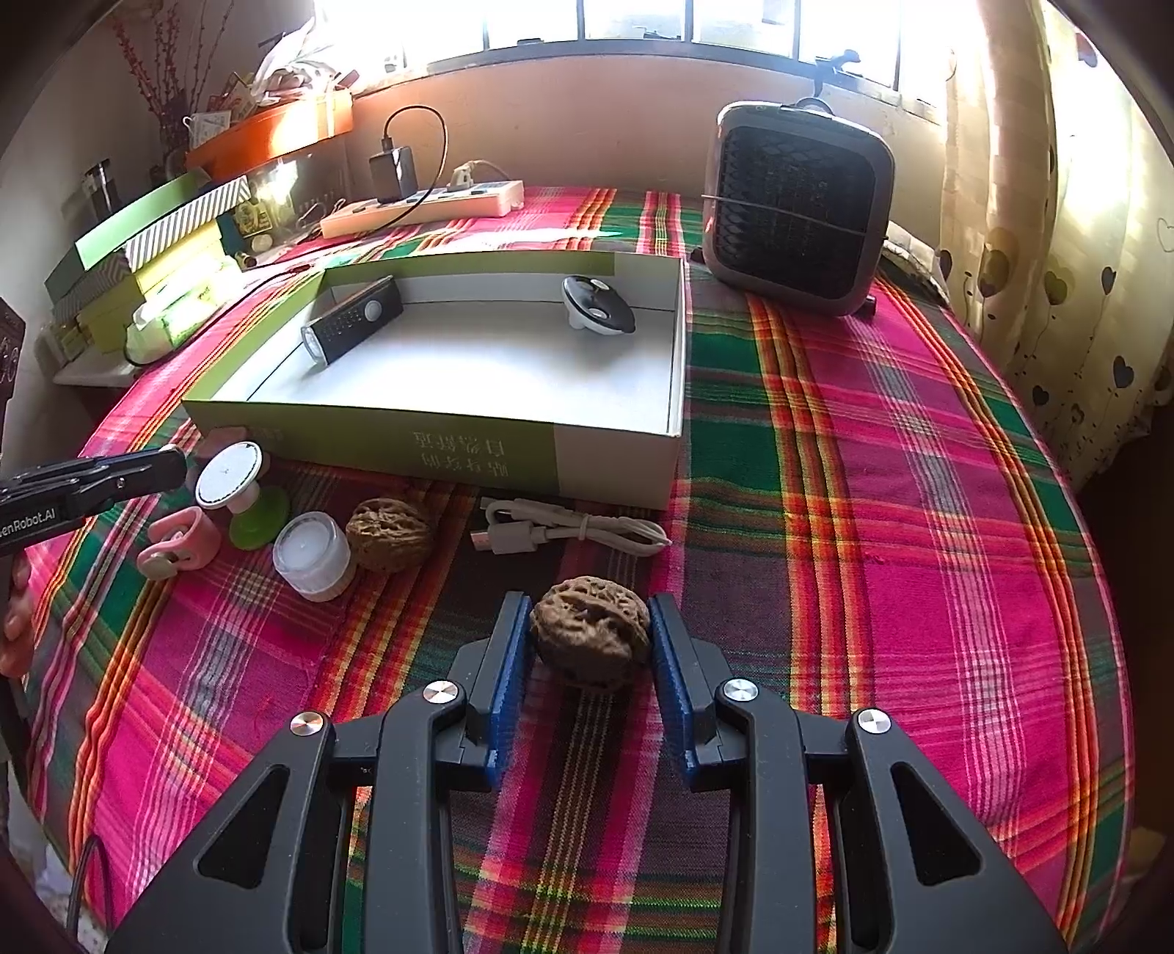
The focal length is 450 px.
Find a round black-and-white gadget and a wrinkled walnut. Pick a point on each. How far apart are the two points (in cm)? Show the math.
Round black-and-white gadget: at (599, 305), depth: about 21.6 cm
Wrinkled walnut: at (591, 643), depth: about 10.2 cm
Offset across the image: about 13.0 cm
Depth offset = 21.6 - 10.2 = 11.4 cm
Straight-line distance = sqrt(offset across the image^2 + depth offset^2) = sqrt(13.0^2 + 11.4^2) = 17.3 cm
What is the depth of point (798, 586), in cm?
13.5
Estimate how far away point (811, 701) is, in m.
0.110
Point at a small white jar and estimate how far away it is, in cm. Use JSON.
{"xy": [312, 555], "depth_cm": 12.7}
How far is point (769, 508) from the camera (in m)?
0.156
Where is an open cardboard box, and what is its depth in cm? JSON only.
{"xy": [617, 459], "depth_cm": 14.2}
